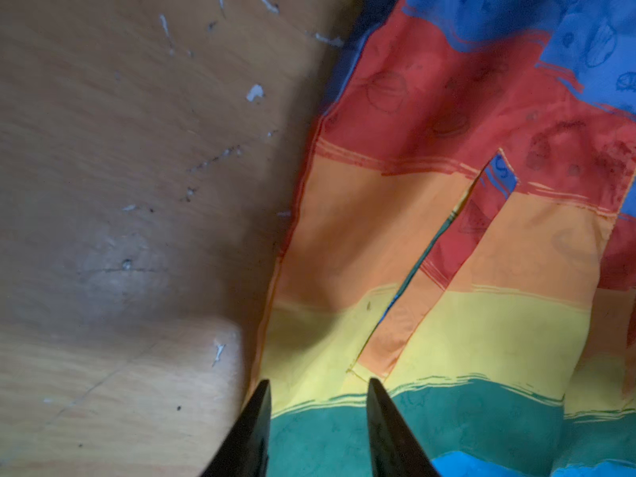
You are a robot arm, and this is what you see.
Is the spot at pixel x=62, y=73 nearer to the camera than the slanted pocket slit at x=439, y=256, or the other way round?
spot at pixel x=62, y=73

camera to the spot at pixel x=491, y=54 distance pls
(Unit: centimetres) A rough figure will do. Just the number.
11

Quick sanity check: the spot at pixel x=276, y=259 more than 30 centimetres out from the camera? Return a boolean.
False

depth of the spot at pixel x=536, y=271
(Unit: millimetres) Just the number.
166

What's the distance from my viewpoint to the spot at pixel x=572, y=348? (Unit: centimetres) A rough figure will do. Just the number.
20

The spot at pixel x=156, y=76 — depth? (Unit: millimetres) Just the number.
88

